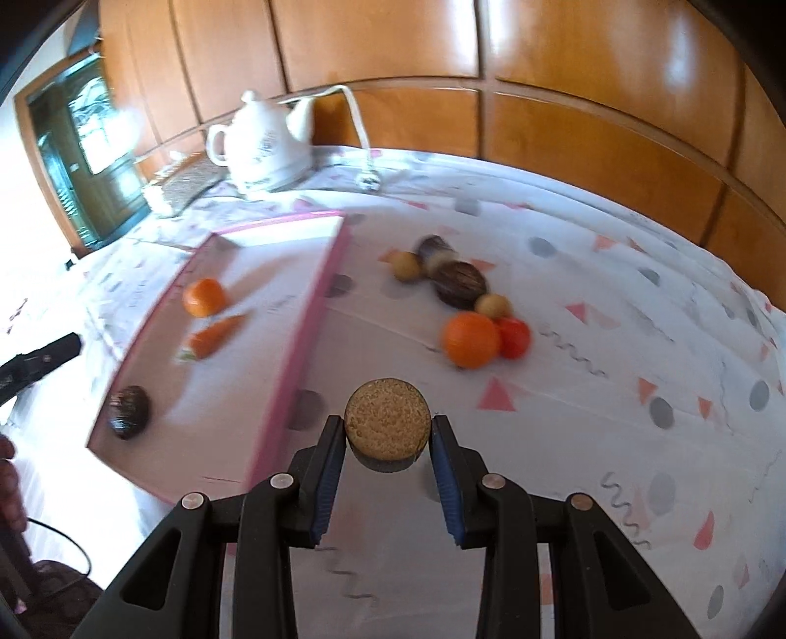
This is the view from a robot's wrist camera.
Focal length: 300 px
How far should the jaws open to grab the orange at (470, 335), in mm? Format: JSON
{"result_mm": 37}
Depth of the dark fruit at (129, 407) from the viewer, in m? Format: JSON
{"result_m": 0.178}
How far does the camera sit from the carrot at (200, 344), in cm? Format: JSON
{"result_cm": 21.8}
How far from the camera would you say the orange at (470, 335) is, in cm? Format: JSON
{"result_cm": 18.9}
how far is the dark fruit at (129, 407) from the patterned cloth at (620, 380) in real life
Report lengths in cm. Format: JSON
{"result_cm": 39.8}
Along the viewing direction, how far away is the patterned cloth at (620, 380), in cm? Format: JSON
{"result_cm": 18.5}
